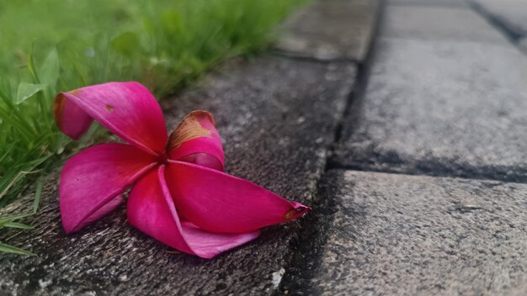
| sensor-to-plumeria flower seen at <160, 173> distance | 23.1 centimetres |
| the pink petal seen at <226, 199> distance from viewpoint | 22.5 centimetres |
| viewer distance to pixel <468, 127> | 32.1 centimetres |
